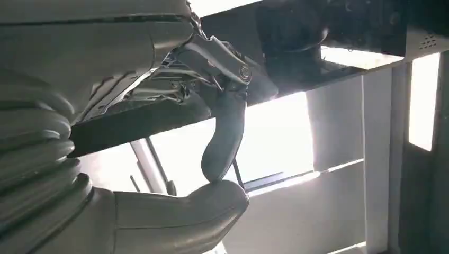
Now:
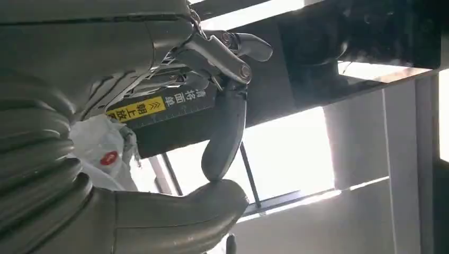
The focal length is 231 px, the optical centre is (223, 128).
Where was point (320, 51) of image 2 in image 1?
[301, 37]
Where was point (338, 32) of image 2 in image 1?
[319, 18]
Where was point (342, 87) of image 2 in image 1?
[322, 73]
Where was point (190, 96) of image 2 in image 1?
hidden
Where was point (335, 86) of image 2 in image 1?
[315, 72]
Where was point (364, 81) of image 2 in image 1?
[344, 67]
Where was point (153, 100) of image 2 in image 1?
hidden
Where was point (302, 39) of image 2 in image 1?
[283, 25]
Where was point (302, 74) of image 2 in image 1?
[283, 60]
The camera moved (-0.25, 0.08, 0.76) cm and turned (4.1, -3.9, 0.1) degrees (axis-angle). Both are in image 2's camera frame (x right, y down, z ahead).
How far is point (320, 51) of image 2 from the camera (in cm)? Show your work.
Same point in image 1: (301, 37)
Lens distortion: small
Corrected for the turn = (301, 37) rotated by (-4.1, 3.9, -0.1) degrees = (317, 53)
Disparity in x = 317 - 320 = -3 px, too small to triangulate
Estimated depth ≈ 33.9 cm
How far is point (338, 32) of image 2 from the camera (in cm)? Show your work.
Same point in image 1: (319, 18)
Lens distortion: small
Corrected for the turn = (319, 18) rotated by (-4.1, 3.9, -0.1) degrees = (334, 34)
Disparity in x = 334 - 338 = -4 px, too small to triangulate
Estimated depth ≈ 33.5 cm
